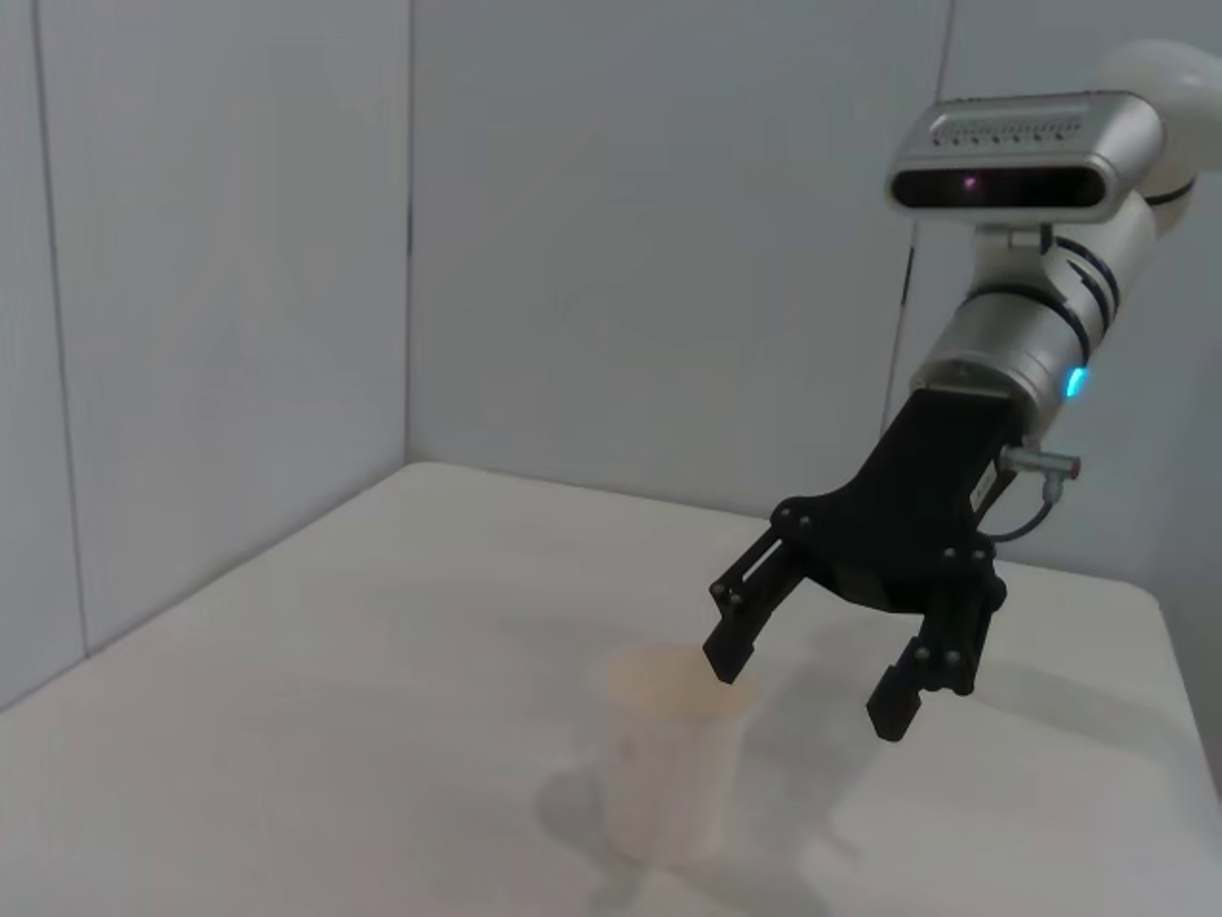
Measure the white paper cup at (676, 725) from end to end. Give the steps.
Actual span ≈ 9.6 cm
Opposite edges: (676, 644), (676, 864)
Span in pixels = 864 - 644 = 220 px
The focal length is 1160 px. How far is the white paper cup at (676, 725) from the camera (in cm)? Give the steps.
Distance = focal length · actual span / span in pixels = 1160 · 9.6 / 220 = 50.6 cm
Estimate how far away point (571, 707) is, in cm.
63.5
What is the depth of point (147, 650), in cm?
66.1
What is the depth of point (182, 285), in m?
0.676
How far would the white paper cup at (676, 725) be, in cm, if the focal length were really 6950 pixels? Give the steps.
Distance = focal length · actual span / span in pixels = 6950 · 9.6 / 220 = 303.3 cm
